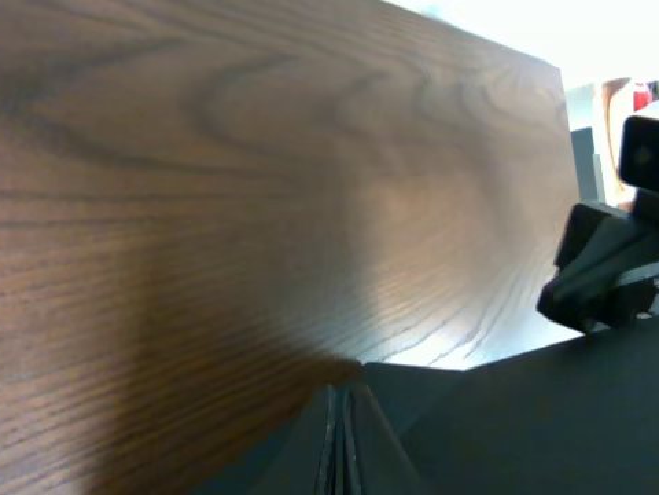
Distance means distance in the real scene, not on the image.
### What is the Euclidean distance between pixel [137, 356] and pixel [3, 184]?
3.7 in

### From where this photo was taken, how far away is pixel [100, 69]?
8.4 in

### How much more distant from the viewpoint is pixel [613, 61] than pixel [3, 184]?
26.4 in

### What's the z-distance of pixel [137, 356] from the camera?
8.5 in

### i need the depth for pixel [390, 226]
14.8 in

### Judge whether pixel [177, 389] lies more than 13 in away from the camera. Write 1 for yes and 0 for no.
0

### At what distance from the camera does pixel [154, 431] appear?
8.6 in

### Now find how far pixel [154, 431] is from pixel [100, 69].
7.0 in

